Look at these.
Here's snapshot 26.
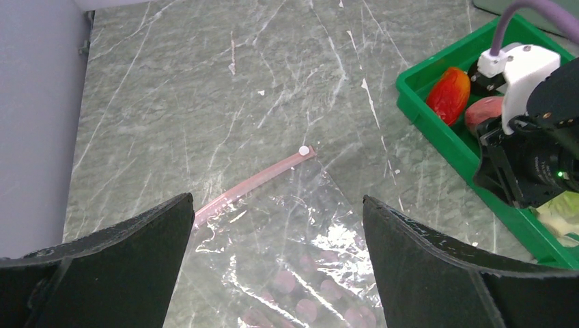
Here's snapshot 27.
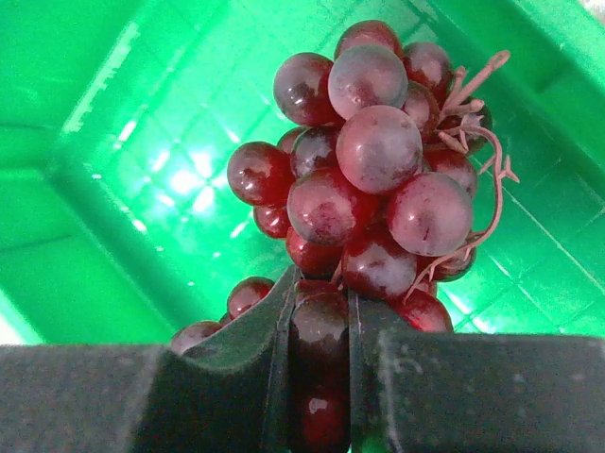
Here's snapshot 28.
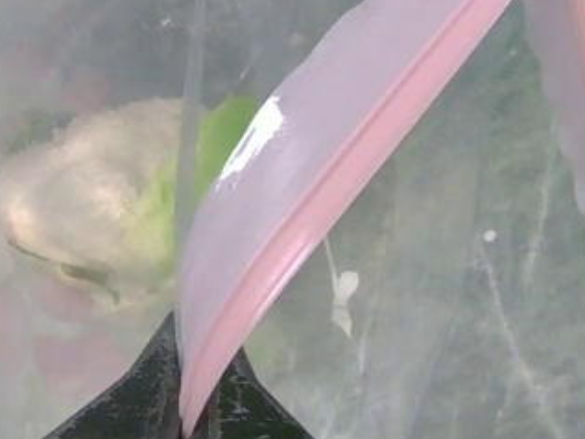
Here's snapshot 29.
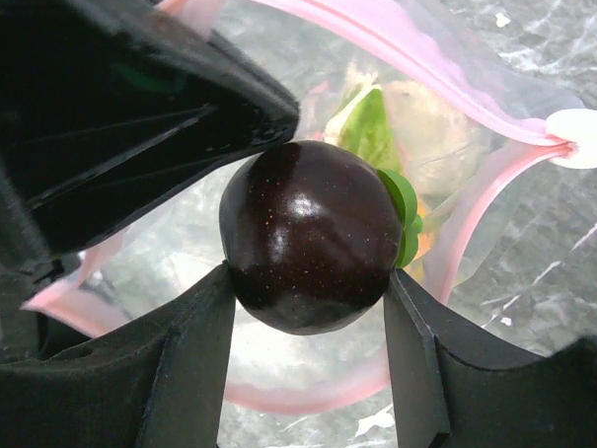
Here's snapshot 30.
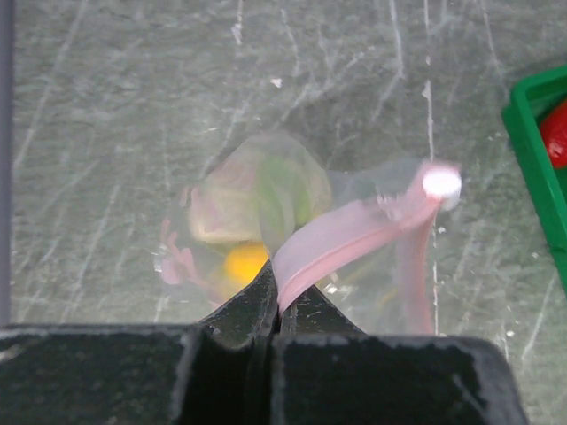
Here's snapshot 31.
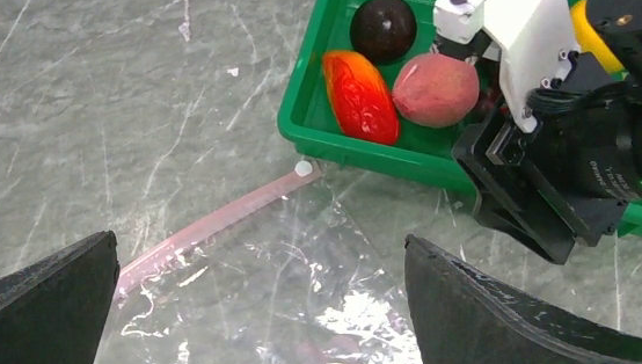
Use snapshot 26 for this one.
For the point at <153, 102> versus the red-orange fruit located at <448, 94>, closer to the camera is the red-orange fruit located at <448, 94>.
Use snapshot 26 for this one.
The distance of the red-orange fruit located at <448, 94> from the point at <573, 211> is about 20 cm.
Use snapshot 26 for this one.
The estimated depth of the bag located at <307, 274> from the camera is 40 cm.
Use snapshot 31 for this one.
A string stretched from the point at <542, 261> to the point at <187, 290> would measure 31 cm.
